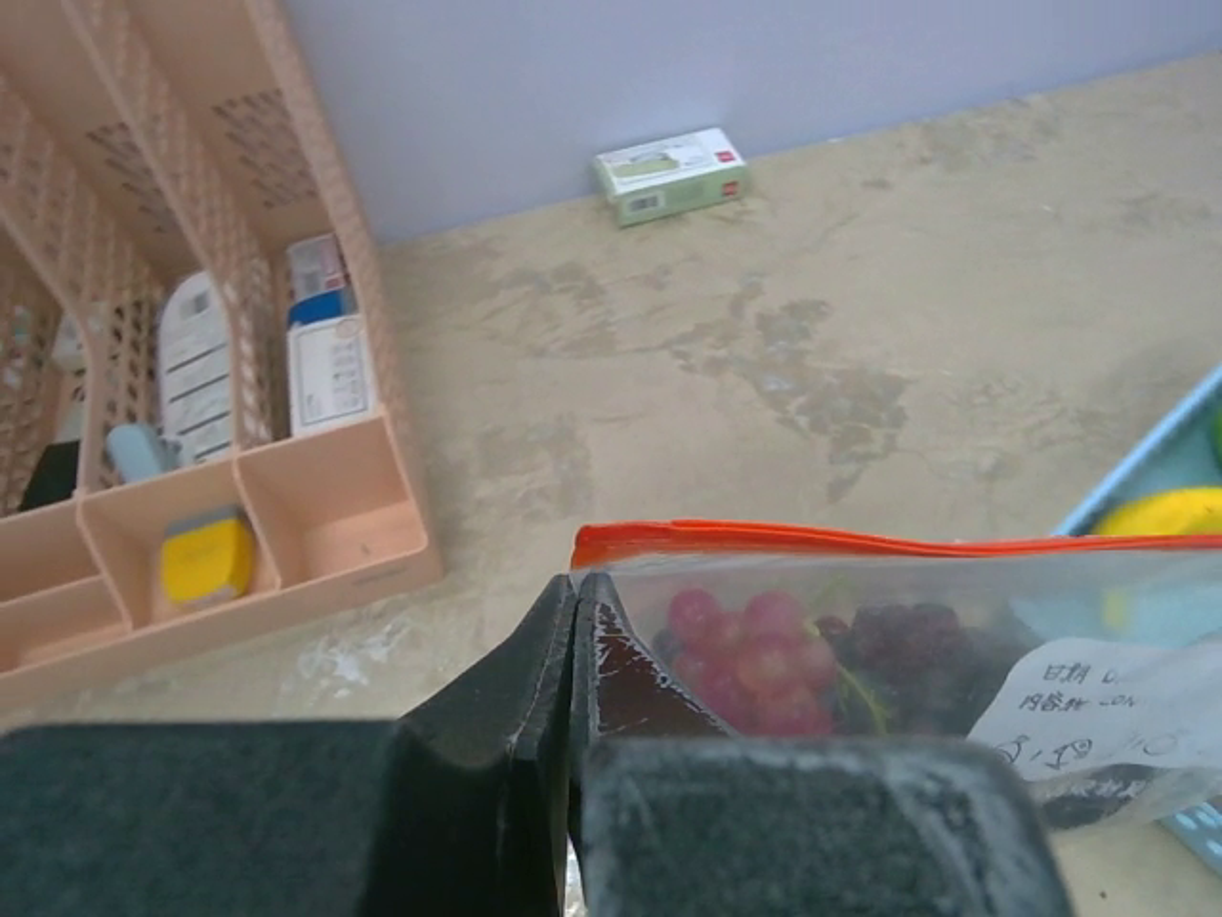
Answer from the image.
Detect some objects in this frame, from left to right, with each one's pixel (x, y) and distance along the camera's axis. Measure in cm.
black object: [54, 476]; 42.7 cm
light blue plastic object: [138, 453]; 42.5 cm
pink plastic organizer: [144, 144]; 39.5 cm
white labeled package: [193, 329]; 49.1 cm
yellow sponge: [207, 558]; 40.5 cm
white labeled package: [331, 375]; 48.0 cm
green and white box: [669, 176]; 58.6 cm
light blue plastic object: [1177, 453]; 46.0 cm
yellow toy fruit: [1177, 511]; 40.6 cm

